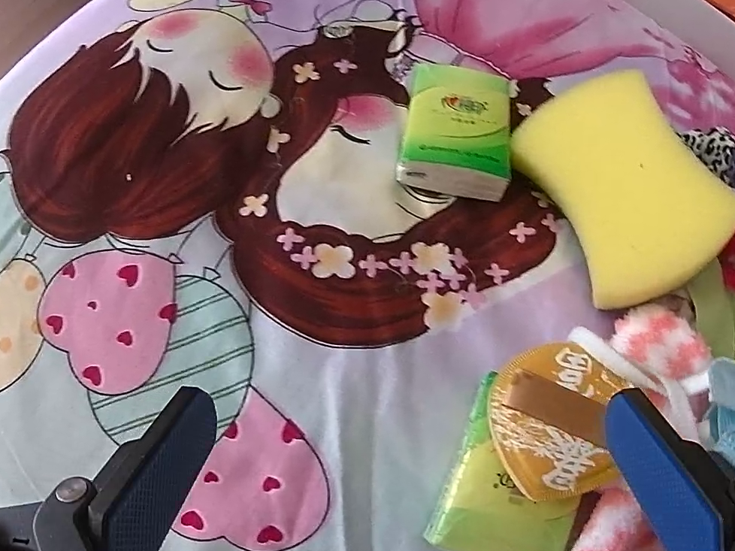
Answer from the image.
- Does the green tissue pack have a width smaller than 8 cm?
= Yes
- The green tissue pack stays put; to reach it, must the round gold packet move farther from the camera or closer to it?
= farther
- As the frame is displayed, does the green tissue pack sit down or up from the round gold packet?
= up
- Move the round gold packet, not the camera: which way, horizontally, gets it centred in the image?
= left
